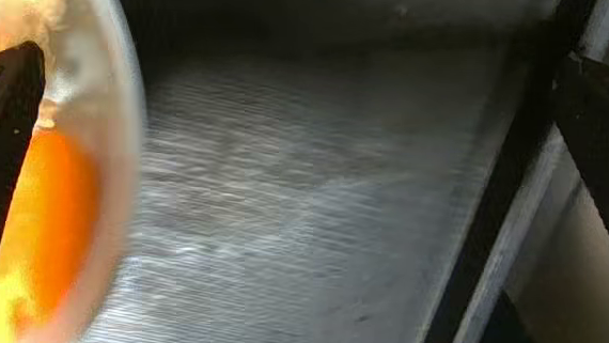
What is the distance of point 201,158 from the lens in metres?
0.14

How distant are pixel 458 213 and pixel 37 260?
0.09 m

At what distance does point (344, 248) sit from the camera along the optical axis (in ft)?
0.51

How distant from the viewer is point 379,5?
0.13 meters

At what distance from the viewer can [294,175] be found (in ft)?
0.48

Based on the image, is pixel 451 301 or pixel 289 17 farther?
pixel 451 301

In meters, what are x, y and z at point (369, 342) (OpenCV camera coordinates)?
(0.014, 0.039, 0.166)

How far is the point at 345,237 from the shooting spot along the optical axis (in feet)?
0.50

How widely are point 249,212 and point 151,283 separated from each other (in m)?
0.03

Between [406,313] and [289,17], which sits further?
[406,313]

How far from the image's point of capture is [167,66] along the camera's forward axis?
134mm

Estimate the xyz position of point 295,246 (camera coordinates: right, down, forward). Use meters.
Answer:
(-0.002, 0.016, 0.153)

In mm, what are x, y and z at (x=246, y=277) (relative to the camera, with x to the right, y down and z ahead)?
(-13, 23, 155)

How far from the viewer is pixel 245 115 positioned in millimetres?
139

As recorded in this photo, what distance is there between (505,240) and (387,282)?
0.03 m

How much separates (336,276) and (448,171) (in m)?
0.03

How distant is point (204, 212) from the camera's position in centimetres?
14.7

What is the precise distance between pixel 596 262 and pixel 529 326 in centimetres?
2.1

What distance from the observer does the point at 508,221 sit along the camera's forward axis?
0.16m
